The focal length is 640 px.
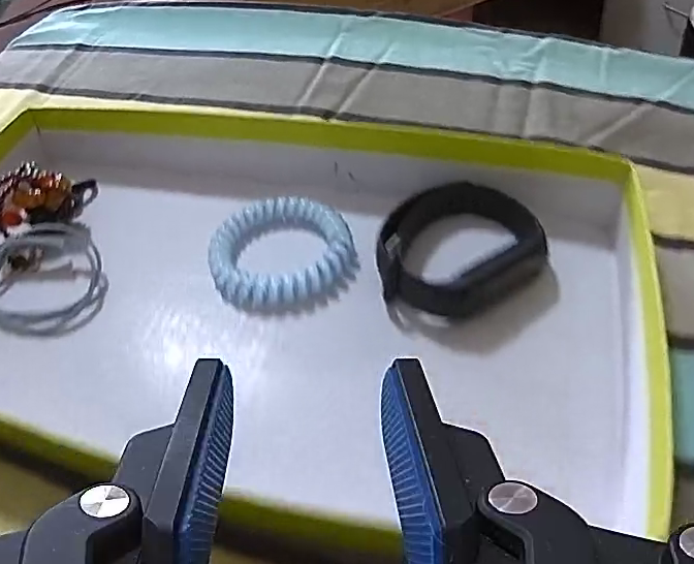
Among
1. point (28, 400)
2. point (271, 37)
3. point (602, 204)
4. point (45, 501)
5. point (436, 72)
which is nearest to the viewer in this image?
point (45, 501)

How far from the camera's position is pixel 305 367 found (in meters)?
0.21

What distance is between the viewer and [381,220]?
0.25 metres

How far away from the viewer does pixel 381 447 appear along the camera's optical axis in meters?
0.19

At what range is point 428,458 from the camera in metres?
0.09

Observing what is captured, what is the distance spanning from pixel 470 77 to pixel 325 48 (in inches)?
3.48

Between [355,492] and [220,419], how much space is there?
0.09 m

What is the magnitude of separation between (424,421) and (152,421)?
0.415 ft

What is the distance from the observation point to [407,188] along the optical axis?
25.8 cm

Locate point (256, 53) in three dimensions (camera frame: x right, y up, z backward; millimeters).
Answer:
(-52, 134, -354)

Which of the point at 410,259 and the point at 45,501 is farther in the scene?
the point at 410,259

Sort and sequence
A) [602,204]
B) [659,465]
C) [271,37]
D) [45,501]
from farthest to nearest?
[271,37], [602,204], [45,501], [659,465]

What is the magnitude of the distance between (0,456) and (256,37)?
281mm

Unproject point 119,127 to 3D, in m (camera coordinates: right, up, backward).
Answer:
(-0.105, 0.070, -0.273)

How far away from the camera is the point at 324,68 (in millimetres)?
339

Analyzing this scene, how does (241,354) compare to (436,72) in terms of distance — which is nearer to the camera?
(241,354)

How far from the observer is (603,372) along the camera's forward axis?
0.666ft

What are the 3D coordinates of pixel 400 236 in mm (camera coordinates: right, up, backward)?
(19, 16, -229)

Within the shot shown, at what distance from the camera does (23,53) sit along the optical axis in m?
0.39

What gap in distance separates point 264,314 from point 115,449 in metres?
0.07

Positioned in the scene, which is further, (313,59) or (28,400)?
(313,59)

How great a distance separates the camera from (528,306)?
223 mm

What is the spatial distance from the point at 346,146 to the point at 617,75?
0.581 feet
